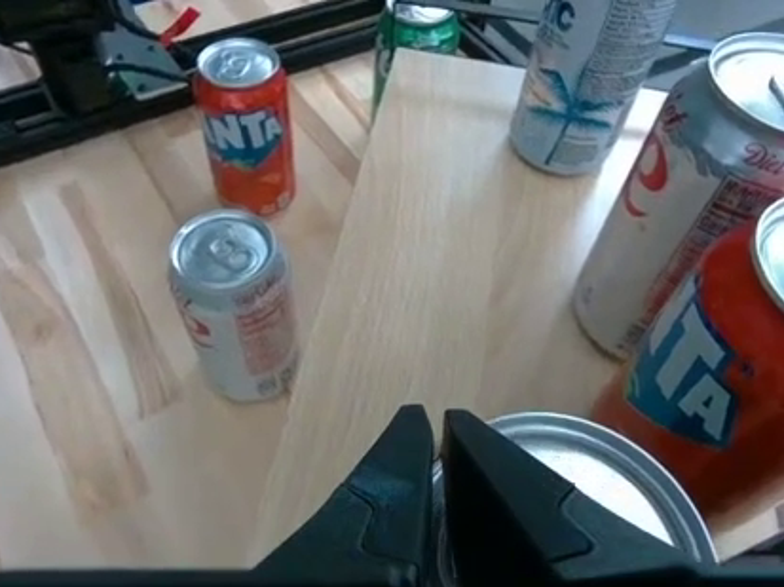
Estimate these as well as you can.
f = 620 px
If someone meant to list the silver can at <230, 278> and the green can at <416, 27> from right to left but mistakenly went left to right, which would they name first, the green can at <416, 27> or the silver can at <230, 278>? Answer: the silver can
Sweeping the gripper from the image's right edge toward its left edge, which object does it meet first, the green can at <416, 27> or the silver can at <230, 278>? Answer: the green can
